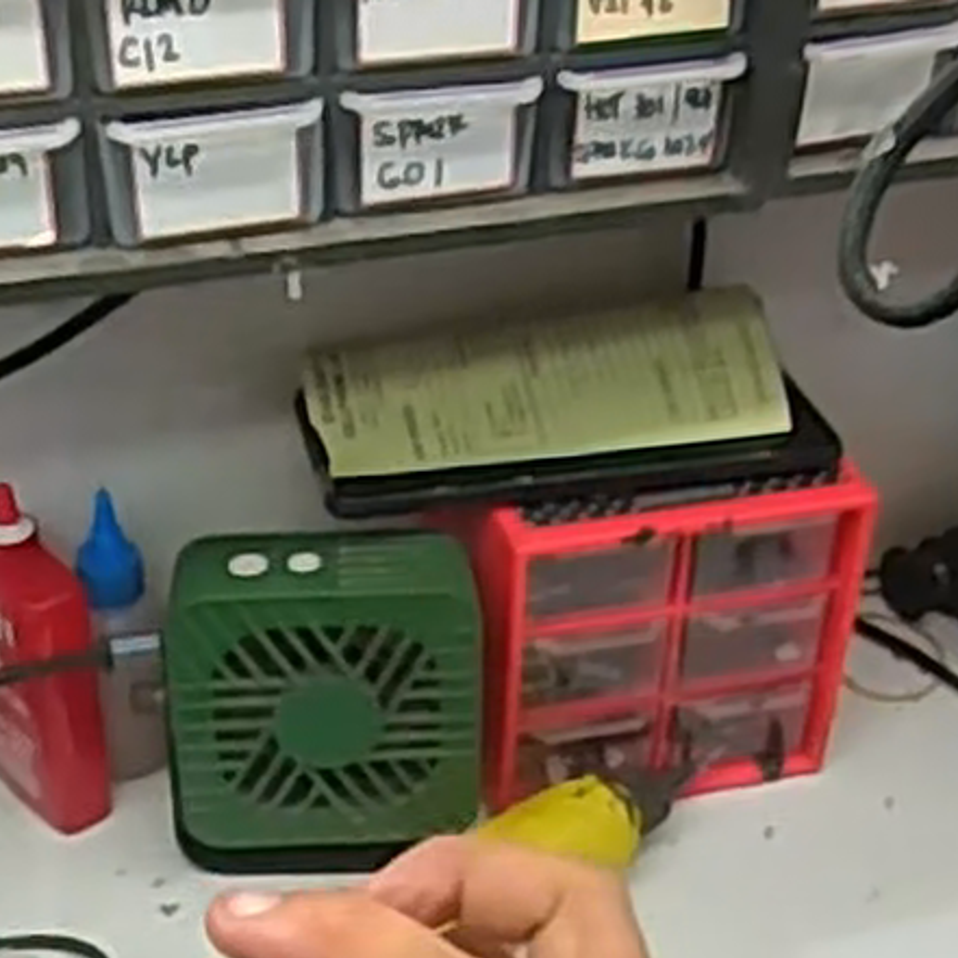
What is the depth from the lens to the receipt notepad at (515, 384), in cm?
55.5
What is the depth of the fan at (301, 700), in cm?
54.7
